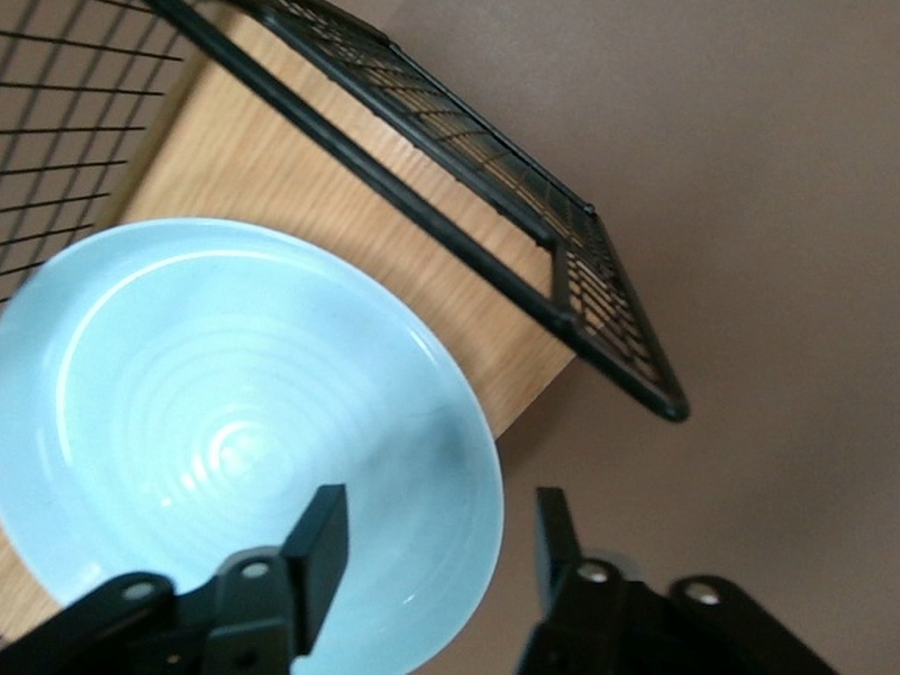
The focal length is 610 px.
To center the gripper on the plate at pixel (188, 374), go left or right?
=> Going by the photo, left.
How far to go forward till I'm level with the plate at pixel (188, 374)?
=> Around 5.0 cm to go.
